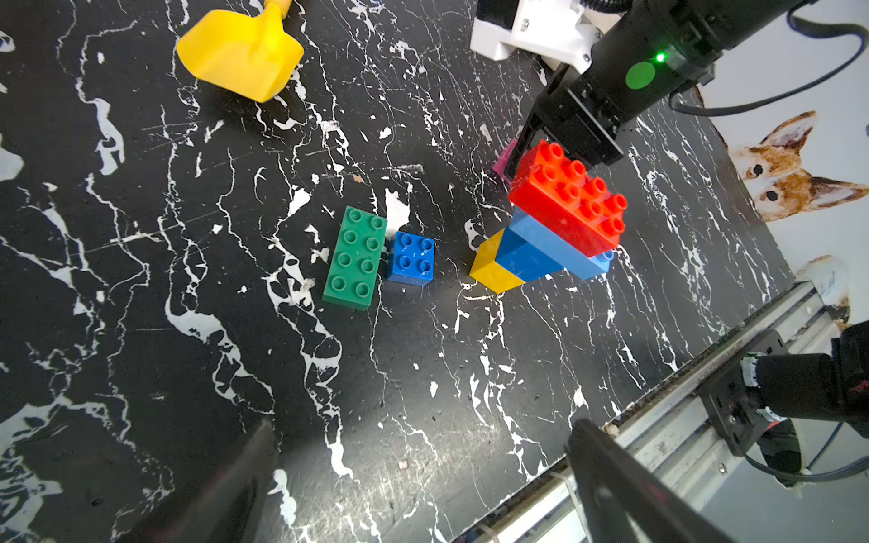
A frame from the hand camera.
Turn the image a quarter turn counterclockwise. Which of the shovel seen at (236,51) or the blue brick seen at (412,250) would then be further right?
the blue brick
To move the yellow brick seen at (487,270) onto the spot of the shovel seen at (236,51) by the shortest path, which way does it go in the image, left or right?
left
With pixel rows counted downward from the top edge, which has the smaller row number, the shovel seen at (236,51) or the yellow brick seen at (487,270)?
the shovel
